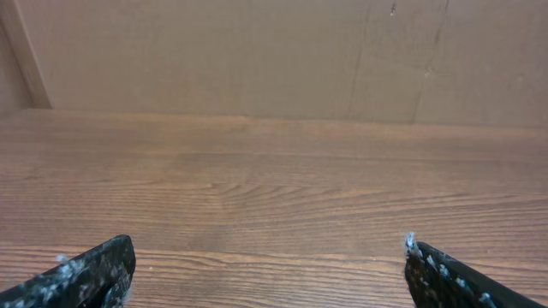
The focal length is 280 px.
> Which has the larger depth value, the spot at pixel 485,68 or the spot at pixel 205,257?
The spot at pixel 485,68 is more distant.
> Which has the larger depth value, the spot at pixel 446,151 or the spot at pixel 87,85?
The spot at pixel 87,85 is more distant.
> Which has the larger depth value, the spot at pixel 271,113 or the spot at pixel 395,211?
The spot at pixel 271,113 is more distant.
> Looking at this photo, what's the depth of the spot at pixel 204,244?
Roughly 308 mm.
